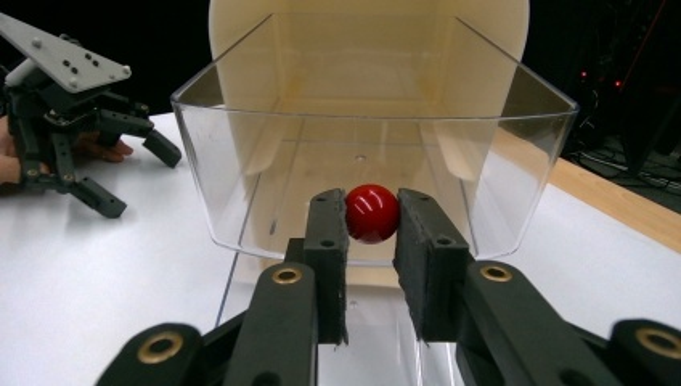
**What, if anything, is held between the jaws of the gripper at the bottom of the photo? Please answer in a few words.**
A shiny red ball

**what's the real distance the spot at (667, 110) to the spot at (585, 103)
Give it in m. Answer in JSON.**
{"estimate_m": 0.368}

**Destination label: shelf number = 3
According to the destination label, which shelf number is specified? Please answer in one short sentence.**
The specified shelf number is 3.

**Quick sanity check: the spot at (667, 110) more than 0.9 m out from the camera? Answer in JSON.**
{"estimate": true}

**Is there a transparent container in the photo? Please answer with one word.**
Yes

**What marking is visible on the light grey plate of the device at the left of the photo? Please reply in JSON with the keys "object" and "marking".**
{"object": "light grey plate", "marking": "small dark dots or holes"}

